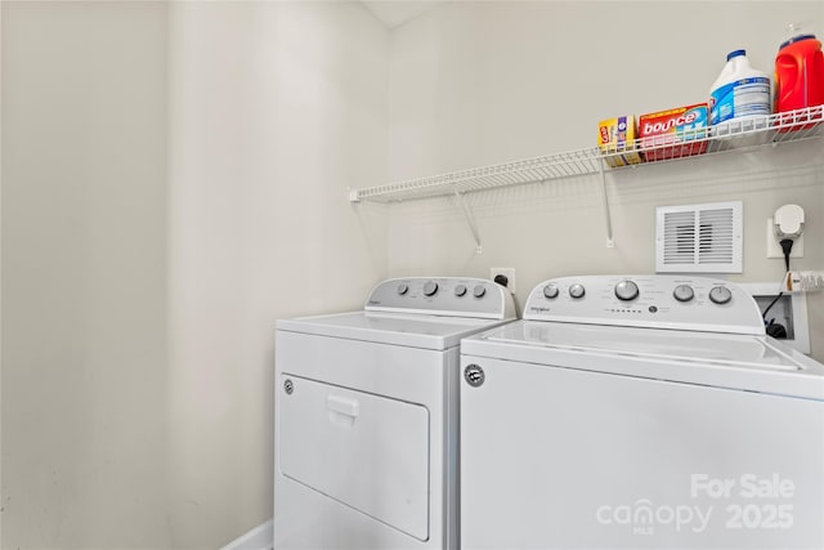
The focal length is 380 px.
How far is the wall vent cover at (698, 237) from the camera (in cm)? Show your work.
Edges: (655, 237), (743, 237)
Actual size ≈ 30.4 cm
Size in pixels = 743 − 655 = 88 px
Distance = focal length × actual size ÷ size in pixels = 380 × 30.4 ÷ 88 = 131.3 cm
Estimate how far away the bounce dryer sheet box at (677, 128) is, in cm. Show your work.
Edges: (637, 137), (708, 124)
Actual size ≈ 22.5 cm
Size in pixels = √((708 − 637)² + (137 − 124)²) = 72 px
Distance = focal length × actual size ÷ size in pixels = 380 × 22.5 ÷ 72 = 118.8 cm
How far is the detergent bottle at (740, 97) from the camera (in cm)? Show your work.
Edges: (741, 48), (741, 132)
Actual size ≈ 23.8 cm
Size in pixels = 132 − 48 = 84 px
Distance = focal length × actual size ÷ size in pixels = 380 × 23.8 ÷ 84 = 107.7 cm
